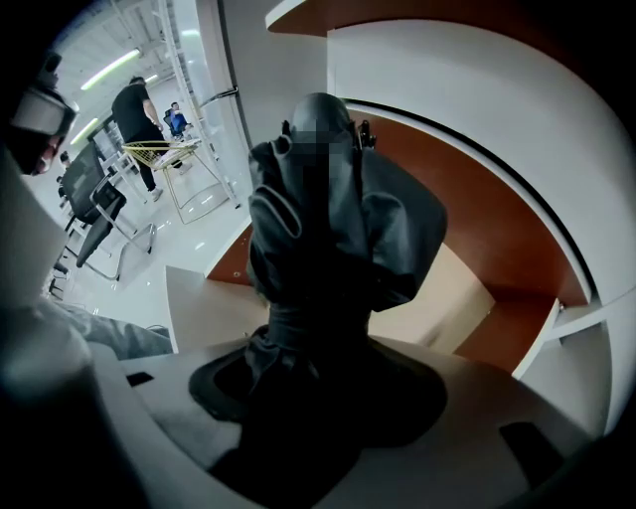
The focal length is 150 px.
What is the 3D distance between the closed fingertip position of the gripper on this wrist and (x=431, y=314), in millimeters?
158

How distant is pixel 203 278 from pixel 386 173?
23.0 centimetres

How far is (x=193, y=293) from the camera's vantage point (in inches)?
5.73

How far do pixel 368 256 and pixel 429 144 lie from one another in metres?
0.112

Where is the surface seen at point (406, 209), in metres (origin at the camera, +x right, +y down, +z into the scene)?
(0.048, -0.027, 0.071)

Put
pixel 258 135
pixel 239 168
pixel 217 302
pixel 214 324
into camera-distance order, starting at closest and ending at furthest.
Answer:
pixel 214 324 < pixel 217 302 < pixel 258 135 < pixel 239 168

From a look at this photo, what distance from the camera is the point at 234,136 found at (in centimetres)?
31.4

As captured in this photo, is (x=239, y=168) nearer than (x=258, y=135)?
No

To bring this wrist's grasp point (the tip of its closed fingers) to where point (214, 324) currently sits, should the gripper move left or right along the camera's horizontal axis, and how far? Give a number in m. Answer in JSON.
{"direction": "left", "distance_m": 0.109}

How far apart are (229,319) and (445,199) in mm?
282

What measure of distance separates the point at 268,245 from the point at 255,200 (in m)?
0.027

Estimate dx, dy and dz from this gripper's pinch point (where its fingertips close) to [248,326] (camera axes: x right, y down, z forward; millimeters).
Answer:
(-85, 37, 76)

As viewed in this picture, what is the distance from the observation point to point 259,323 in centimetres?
20.3

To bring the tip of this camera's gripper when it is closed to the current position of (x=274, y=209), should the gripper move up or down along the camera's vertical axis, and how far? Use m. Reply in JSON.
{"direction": "up", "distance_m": 0.080}

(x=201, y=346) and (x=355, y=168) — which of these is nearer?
(x=355, y=168)

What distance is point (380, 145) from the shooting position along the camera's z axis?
136mm

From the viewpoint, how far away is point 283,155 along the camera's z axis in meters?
0.076

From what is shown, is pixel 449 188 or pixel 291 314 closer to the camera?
pixel 291 314

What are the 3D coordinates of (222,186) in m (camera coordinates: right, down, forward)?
(-0.824, -0.634, 1.097)

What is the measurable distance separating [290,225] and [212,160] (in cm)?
102.1

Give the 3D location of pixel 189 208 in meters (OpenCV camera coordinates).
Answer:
(-1.131, -0.455, 1.053)

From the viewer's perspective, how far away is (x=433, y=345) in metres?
0.144

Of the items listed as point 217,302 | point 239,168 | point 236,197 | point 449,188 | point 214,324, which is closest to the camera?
point 449,188

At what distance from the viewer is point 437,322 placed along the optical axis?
0.492 feet

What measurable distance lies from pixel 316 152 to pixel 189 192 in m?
1.773

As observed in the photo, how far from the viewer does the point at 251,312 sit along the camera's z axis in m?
0.208

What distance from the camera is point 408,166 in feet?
0.425
